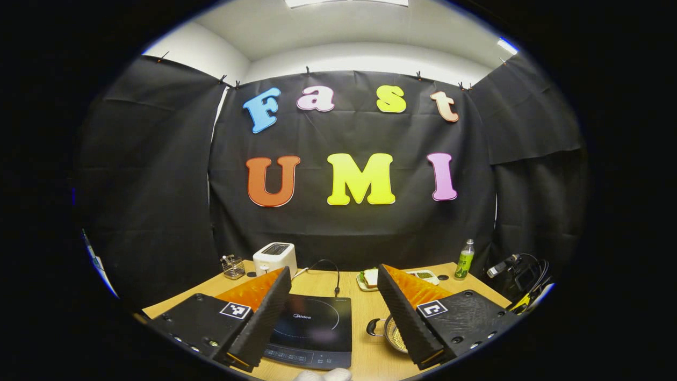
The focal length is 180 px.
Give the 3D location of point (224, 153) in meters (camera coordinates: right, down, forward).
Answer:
(-0.708, -0.267, 0.874)

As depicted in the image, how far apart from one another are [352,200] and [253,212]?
1.804 ft

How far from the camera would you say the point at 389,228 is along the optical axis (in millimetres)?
858

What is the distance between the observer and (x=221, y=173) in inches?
33.94

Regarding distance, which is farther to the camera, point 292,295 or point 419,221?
point 419,221

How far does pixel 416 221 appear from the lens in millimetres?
845

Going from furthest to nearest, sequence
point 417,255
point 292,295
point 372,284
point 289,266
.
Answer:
1. point 417,255
2. point 289,266
3. point 372,284
4. point 292,295

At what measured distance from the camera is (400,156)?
896mm

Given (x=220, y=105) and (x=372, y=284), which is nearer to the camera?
(x=372, y=284)

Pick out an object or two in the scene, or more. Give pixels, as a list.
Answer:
- induction cooktop [311,329]

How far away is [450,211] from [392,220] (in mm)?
358

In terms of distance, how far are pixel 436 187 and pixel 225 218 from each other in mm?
1230

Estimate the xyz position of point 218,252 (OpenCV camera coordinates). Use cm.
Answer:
(-76.7, 44.6, 82.9)

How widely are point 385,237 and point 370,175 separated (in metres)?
0.381

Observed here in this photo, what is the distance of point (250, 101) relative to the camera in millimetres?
898

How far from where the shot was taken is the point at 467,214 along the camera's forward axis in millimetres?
798

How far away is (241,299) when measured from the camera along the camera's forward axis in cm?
7.4

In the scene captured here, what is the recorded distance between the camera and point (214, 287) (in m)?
0.447
